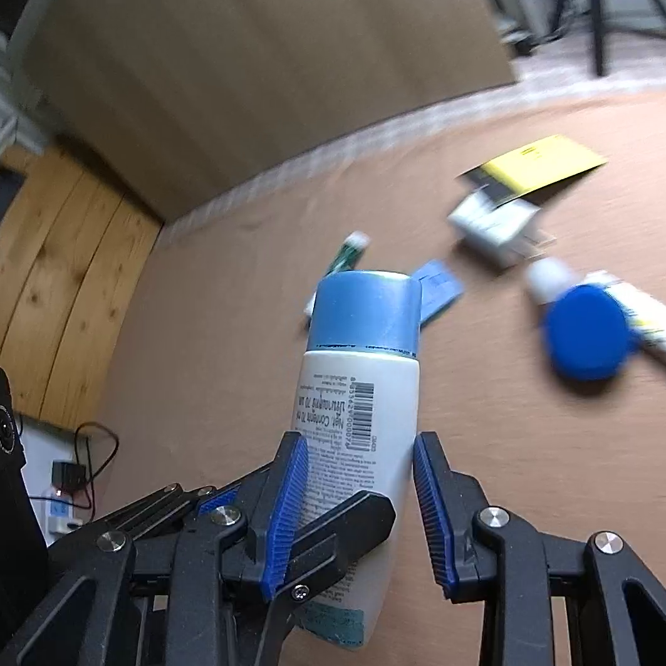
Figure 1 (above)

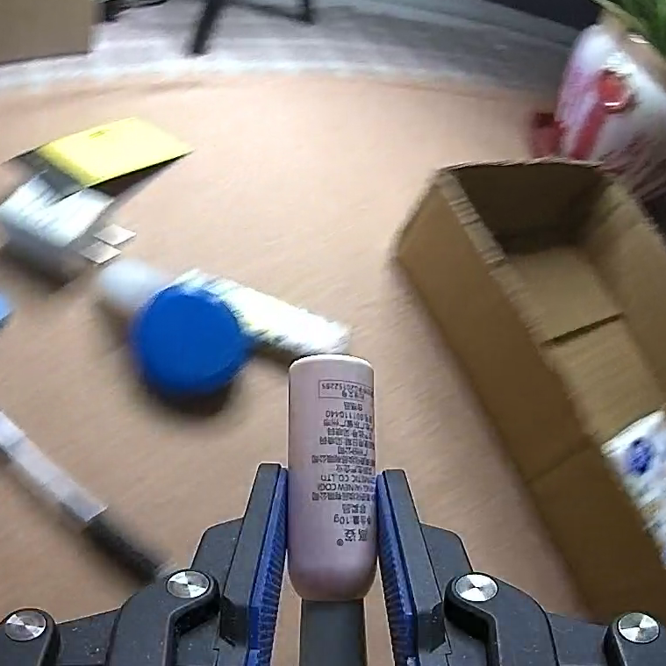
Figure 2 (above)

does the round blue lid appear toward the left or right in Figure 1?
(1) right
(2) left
1
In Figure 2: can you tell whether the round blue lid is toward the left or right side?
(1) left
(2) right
1
